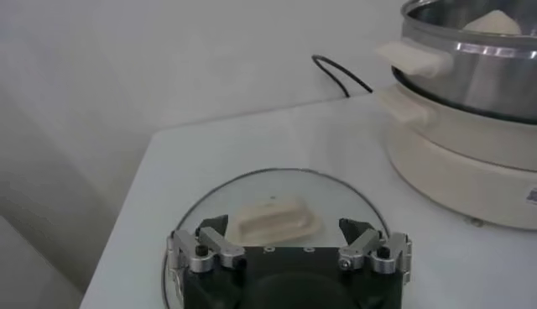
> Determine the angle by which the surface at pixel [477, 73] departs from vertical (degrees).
3
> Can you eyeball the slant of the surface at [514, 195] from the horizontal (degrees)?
86
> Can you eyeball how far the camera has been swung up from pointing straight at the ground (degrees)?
52
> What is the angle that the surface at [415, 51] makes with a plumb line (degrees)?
72
